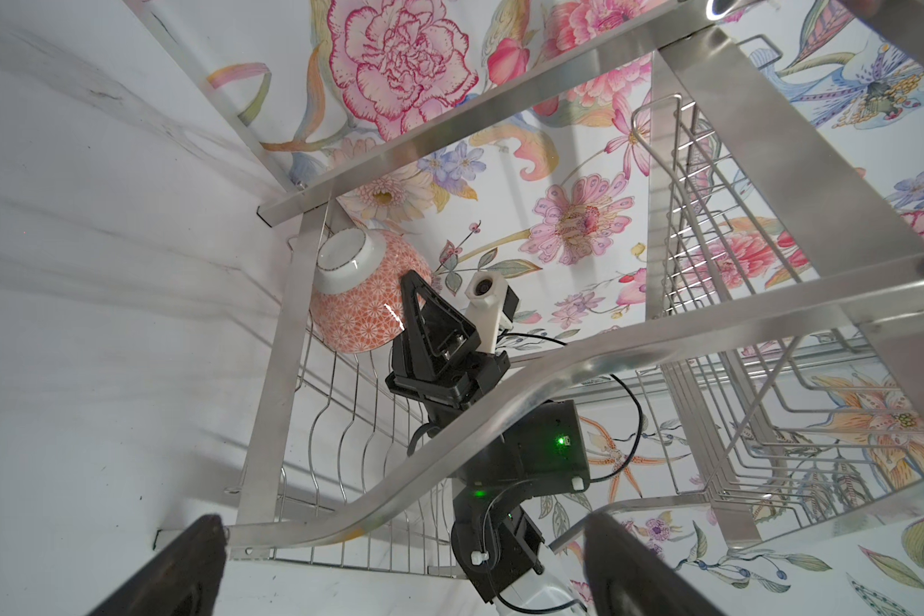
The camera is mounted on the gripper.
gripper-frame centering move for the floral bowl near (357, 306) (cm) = left by 3.8 and down by 3.1
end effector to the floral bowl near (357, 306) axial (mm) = 203
